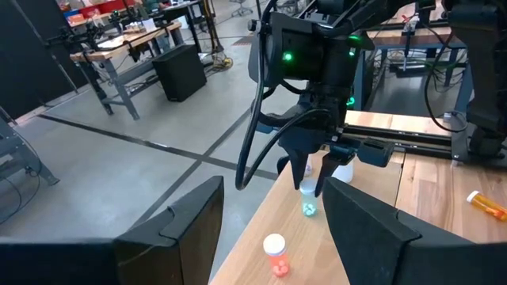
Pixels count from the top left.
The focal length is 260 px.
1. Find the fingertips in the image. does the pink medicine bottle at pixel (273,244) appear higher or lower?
lower
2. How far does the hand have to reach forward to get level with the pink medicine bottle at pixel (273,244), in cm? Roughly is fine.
15 centimeters
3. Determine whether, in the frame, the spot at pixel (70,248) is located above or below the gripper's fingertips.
below
